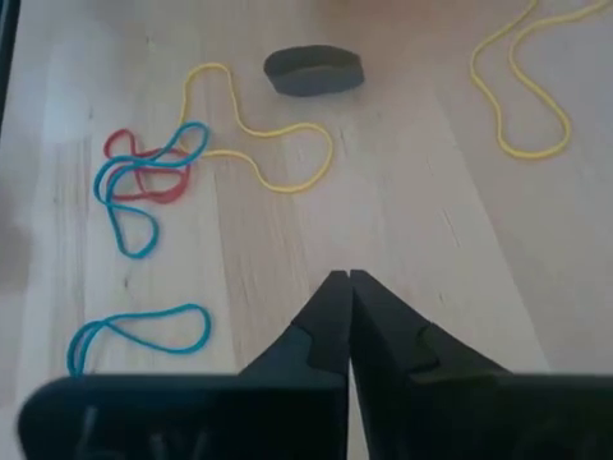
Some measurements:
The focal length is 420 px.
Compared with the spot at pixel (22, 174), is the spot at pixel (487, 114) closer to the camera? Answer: Yes.
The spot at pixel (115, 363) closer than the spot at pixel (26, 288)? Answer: Yes.
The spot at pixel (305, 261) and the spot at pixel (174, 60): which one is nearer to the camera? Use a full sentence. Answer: The spot at pixel (305, 261) and the spot at pixel (174, 60) differ in depth, and the closer of them is the spot at pixel (305, 261).
